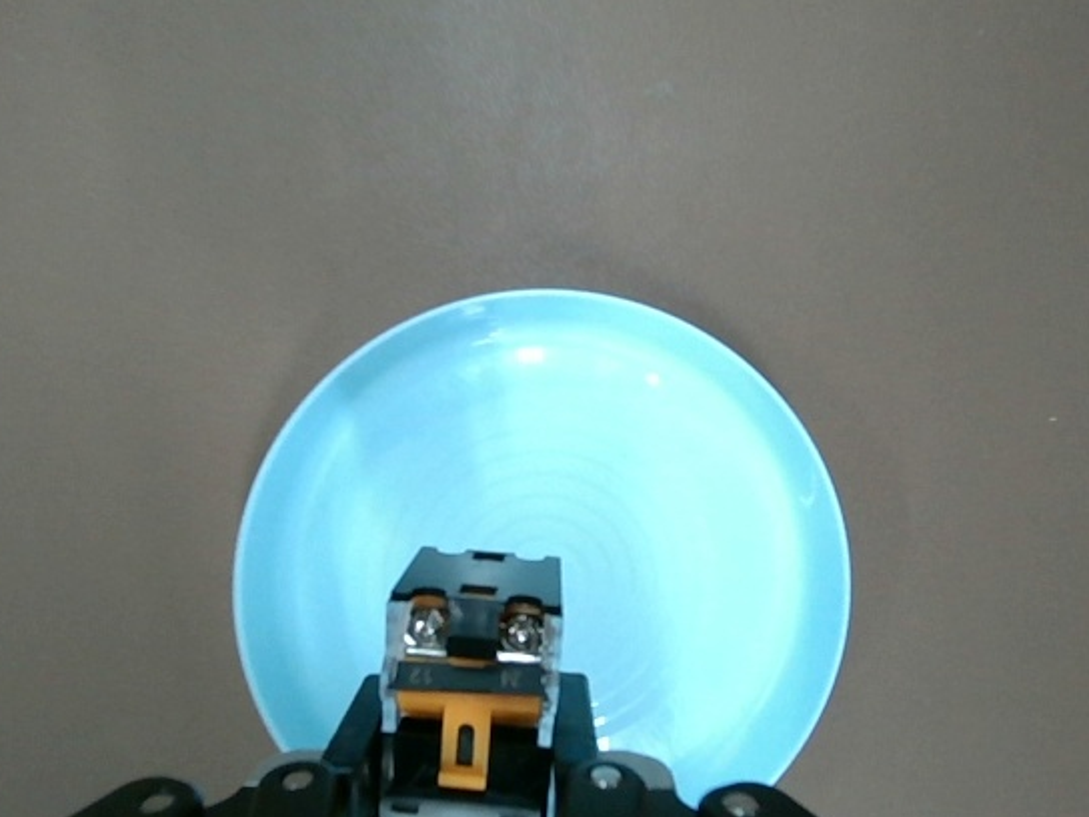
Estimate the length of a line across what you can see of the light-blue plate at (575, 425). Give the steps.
True size ≈ 18.1 cm
Edges: (250, 495), (847, 575)
Size in pixels = √((847 - 250)² + (575 - 495)²) = 602 px
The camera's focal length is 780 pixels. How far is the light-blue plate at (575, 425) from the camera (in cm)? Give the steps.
Distance from the camera = focal length × true size / size in pixels = 780 × 18.1 / 602 = 23.5 cm
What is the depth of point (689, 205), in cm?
24.2
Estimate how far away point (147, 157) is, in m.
0.23
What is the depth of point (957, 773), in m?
0.27
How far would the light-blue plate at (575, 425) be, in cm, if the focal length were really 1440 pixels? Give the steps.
Distance from the camera = focal length × true size / size in pixels = 1440 × 18.1 / 602 = 43.3 cm
